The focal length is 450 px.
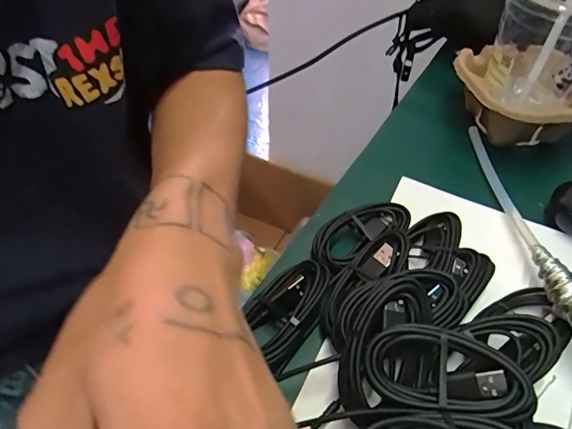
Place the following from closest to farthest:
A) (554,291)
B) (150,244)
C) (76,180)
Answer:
(150,244), (554,291), (76,180)

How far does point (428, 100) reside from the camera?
16.59 inches

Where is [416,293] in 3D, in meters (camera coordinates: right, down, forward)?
(0.068, 0.041, 0.229)

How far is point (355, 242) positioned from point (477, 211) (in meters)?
0.098

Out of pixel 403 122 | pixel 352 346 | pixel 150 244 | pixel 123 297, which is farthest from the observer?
pixel 403 122

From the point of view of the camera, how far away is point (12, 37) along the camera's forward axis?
232 mm

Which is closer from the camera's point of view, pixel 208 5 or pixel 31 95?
pixel 31 95

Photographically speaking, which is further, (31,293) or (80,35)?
(31,293)

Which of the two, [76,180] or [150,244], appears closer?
[150,244]

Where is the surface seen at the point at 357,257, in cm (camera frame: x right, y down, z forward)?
(4.6, 2.7, 28.2)

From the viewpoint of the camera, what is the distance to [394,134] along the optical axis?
1.347 ft

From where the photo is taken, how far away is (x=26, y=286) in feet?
0.983

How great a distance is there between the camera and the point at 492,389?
19.8 centimetres

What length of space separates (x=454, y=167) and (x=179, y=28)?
0.239 m

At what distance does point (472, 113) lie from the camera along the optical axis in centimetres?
40.0

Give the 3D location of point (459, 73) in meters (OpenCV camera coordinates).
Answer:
(0.148, -0.120, 0.375)

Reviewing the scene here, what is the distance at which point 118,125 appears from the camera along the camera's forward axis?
0.290 m

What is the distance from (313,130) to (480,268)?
0.463 metres

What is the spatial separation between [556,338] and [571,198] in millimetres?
127

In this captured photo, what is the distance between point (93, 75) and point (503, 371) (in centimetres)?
25.9

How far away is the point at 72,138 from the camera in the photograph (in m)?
0.283

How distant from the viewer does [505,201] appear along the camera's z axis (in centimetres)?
32.0

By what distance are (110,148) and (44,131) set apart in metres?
0.038
